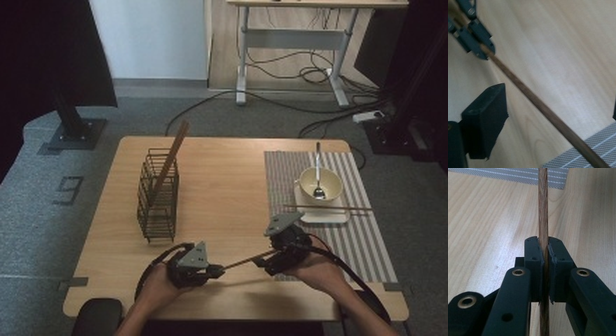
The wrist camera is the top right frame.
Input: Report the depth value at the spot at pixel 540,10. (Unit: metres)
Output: Approximately 0.258 metres
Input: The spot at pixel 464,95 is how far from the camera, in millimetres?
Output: Approximately 208 millimetres
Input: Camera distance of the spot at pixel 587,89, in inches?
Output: Approximately 8.0 inches
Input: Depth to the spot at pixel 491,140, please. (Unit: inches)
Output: Approximately 3.0 inches
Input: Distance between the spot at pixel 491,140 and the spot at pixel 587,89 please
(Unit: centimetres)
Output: Approximately 16.0 centimetres
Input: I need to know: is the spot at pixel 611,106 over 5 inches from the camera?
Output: Yes
